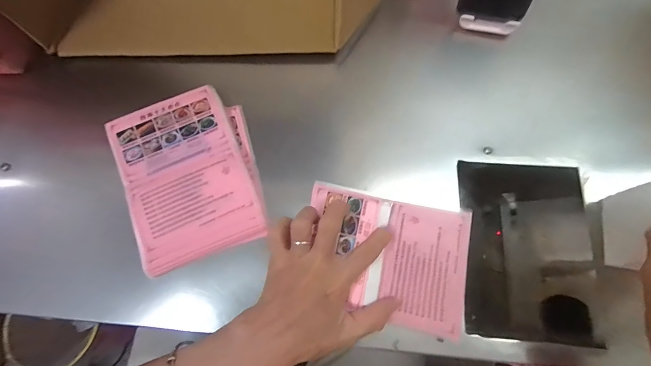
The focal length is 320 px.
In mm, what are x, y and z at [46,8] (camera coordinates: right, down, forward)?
(-439, -274, 506)

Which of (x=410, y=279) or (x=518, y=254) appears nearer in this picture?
(x=410, y=279)

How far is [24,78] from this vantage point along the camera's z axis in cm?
40.4

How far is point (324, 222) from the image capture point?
28.8 centimetres

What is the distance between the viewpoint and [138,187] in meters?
0.334

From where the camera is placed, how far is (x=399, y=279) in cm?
31.3

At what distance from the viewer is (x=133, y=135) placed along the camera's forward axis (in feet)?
1.150

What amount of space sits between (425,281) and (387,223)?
0.066 meters

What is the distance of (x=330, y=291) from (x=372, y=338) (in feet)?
0.227

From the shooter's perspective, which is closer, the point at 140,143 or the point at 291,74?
the point at 140,143

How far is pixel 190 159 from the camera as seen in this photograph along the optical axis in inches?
13.67

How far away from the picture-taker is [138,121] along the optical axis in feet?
1.160

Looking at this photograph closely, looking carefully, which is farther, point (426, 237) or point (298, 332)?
point (426, 237)

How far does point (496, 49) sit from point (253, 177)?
1.561 feet

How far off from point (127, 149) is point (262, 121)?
0.342 metres

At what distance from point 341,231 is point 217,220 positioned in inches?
4.98

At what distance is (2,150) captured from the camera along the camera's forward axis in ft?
1.532

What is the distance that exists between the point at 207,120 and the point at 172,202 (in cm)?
9.7

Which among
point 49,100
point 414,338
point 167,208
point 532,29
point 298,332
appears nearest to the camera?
point 298,332

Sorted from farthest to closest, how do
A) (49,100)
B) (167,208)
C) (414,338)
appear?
(49,100)
(167,208)
(414,338)

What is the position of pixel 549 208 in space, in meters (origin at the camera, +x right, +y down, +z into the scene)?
(0.321, 0.037, 0.461)

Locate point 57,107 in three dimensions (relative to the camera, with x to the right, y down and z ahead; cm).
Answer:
(-38.6, -10.9, 46.3)

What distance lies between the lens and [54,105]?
45.8 cm
